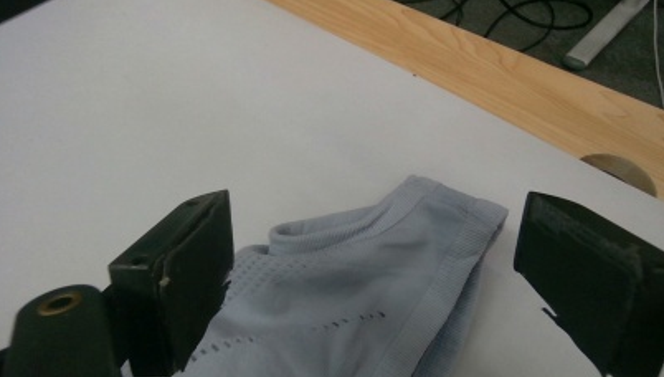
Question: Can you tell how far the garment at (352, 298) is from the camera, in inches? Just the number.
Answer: 6.6

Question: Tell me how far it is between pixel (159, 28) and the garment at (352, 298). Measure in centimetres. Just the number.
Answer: 33.3

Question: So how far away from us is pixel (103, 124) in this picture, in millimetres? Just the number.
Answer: 289

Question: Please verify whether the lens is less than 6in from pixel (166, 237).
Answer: Yes.

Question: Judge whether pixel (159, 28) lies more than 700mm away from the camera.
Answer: No.

